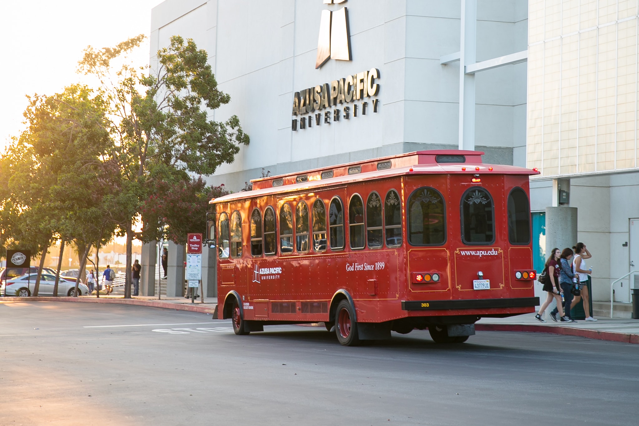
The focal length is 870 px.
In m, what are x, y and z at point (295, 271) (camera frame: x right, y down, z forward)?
(-0.47, 1.16, 17.19)

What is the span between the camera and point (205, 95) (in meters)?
39.5

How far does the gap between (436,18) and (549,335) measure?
43.7 ft

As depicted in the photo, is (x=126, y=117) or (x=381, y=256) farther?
(x=126, y=117)

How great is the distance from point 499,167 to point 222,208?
25.6 ft

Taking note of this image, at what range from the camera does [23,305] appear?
3469 centimetres

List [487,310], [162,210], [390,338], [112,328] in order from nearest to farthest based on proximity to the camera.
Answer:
1. [487,310]
2. [390,338]
3. [112,328]
4. [162,210]

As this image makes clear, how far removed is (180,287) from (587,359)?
33348 mm

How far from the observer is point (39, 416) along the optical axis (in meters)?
7.92

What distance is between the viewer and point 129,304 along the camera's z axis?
1467 inches

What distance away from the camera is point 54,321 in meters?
23.9

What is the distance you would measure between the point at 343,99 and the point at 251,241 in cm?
1375

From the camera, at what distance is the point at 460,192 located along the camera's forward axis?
1427 centimetres

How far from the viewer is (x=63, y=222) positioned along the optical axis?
4066 cm

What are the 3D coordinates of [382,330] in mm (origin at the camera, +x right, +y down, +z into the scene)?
(1108, 2072, 15352)

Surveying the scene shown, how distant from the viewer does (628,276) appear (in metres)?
24.8

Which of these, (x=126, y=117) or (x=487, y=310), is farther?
(x=126, y=117)

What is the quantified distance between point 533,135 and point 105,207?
22.1m

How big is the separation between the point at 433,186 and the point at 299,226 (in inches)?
145

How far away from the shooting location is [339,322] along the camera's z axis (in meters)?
15.8

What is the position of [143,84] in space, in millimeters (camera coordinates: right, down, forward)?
(-7916, -5763, 38969)

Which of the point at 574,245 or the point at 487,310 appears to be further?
the point at 574,245

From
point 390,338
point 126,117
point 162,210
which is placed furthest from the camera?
point 126,117
